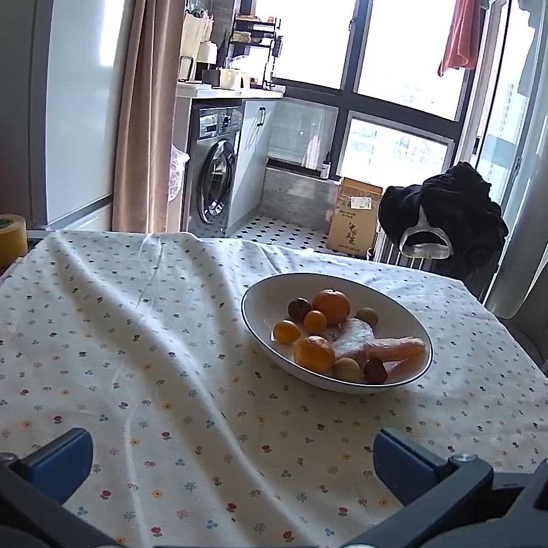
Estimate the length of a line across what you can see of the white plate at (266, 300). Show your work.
Real size: about 20.5 cm
Edges: (241, 303), (429, 365)
Apparent size = sqrt((429 - 241)^2 + (365 - 303)^2) = 198 px
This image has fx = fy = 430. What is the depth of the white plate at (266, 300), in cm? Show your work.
Distance from the camera = focal length * real size / apparent size = 430 * 20.5 / 198 = 44.5 cm
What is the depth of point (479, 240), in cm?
118.9
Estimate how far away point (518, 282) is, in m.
1.259
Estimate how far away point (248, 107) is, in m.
2.170
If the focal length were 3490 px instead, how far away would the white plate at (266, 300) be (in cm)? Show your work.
Distance from the camera = focal length * real size / apparent size = 3490 * 20.5 / 198 = 361.3 cm
